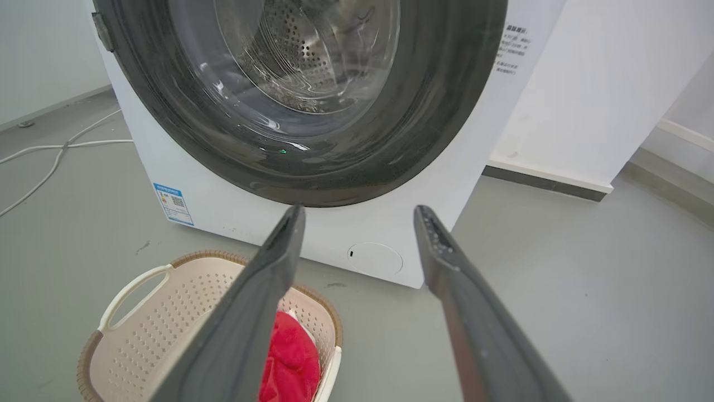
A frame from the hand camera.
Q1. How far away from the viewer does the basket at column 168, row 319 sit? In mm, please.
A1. approx. 451 millimetres

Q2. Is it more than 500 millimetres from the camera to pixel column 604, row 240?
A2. yes

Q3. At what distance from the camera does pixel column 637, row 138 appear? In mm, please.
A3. approx. 838 millimetres

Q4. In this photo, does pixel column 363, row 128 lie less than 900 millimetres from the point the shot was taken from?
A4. yes

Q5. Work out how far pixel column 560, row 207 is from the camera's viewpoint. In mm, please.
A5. approx. 946 millimetres

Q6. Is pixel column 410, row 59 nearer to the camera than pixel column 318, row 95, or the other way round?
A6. pixel column 410, row 59

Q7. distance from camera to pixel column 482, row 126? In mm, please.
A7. approx. 349 millimetres

